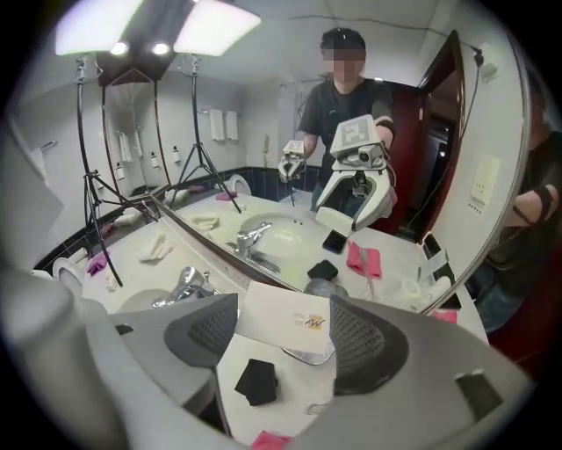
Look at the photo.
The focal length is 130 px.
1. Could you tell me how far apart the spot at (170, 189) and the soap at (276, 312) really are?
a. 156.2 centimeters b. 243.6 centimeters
a
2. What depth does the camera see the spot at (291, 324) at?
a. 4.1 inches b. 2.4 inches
a
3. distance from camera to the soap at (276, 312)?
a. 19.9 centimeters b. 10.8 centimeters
b
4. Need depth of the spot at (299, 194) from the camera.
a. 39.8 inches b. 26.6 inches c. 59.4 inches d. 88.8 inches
d
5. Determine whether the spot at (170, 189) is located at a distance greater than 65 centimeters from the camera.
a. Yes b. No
a
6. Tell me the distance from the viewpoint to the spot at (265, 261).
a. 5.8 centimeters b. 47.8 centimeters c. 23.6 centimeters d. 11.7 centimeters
b
